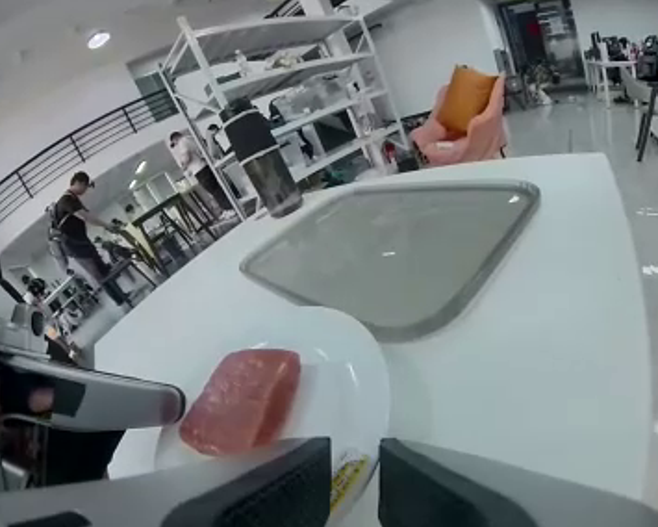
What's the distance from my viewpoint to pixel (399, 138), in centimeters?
Roughly 319.9 centimeters.
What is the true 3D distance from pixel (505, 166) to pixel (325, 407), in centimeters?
roughly 41.1 centimeters
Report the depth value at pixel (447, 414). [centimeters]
Pixel (447, 414) sits about 12.0 centimeters away.
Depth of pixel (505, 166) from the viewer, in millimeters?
Maybe 361 millimeters.
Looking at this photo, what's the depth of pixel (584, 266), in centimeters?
Somewhere near 15.4 centimeters.
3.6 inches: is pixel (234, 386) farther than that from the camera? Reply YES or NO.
YES
